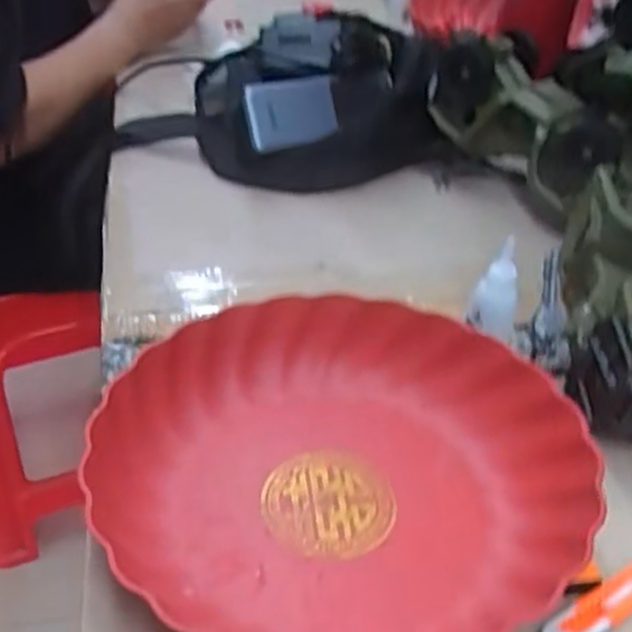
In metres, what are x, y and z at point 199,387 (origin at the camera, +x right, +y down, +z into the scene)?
(-0.070, 0.044, 0.445)

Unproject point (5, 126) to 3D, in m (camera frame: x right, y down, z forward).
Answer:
(-0.312, -0.185, 0.763)

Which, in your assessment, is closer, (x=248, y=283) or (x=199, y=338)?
(x=199, y=338)

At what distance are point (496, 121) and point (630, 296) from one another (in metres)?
0.245

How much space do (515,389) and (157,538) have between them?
0.700ft

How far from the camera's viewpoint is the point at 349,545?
38.0cm

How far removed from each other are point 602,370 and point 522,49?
0.334 metres

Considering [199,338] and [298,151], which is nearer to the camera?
[199,338]

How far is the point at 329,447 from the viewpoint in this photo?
17.22 inches

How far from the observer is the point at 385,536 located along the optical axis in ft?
1.263

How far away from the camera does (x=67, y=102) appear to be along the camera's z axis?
846mm

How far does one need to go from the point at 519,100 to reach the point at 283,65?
21.3 cm

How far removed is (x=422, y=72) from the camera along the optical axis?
2.170 feet

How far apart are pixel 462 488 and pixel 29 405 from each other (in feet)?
3.801

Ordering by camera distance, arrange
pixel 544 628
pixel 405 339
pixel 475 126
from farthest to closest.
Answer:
1. pixel 475 126
2. pixel 405 339
3. pixel 544 628

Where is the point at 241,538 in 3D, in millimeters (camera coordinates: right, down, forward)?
(-39, 117, 381)

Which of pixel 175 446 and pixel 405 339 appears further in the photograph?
pixel 405 339

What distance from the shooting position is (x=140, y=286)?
53.3cm

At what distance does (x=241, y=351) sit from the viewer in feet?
1.511

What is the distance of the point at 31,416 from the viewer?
4.545 feet

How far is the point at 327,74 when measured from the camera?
2.174ft

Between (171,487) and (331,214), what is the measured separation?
12.46 inches

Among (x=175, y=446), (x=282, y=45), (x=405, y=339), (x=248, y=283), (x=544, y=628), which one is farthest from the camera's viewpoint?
(x=282, y=45)
